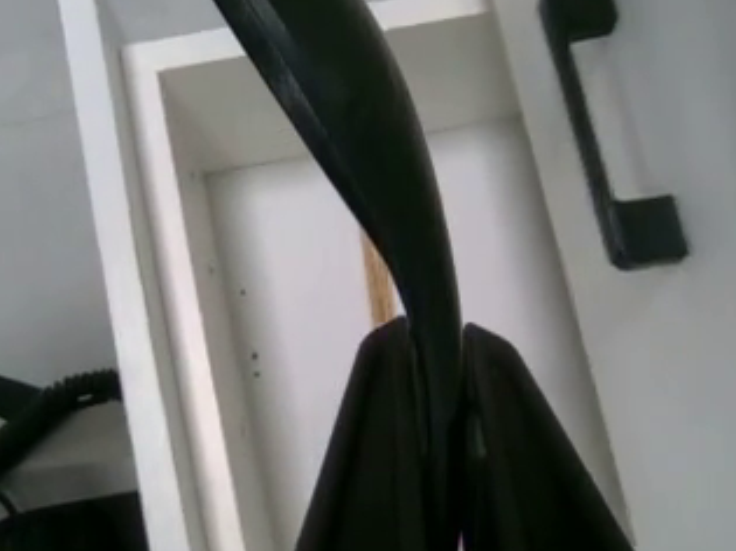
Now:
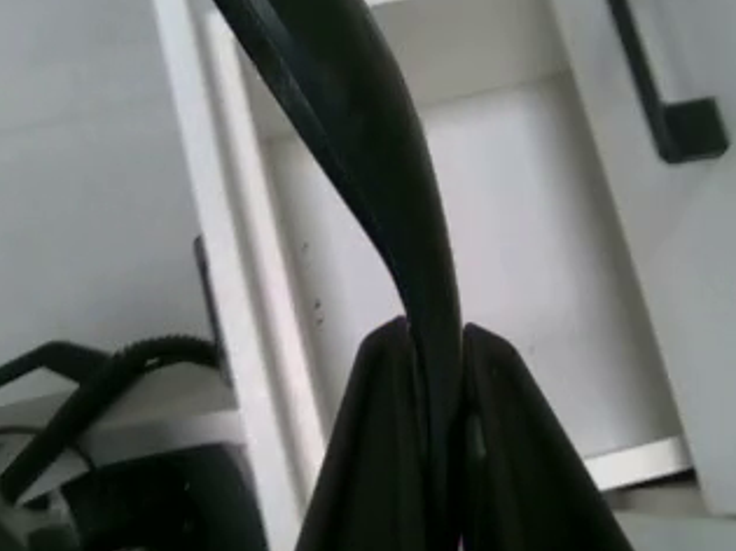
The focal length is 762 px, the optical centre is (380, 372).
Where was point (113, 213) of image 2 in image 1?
[54, 228]
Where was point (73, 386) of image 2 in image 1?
out of view
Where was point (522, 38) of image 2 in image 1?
[478, 77]
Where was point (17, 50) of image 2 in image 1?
out of view
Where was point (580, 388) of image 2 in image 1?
hidden
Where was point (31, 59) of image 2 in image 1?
out of view
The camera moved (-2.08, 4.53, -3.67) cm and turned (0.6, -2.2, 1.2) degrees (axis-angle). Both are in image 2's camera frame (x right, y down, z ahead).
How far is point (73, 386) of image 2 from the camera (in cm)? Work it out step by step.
In image 1: out of view, so can't triangulate
Depth by eye ≈ 72.8 cm
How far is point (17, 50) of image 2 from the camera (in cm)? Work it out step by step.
In image 1: out of view, so can't triangulate
Depth by eye ≈ 101.9 cm
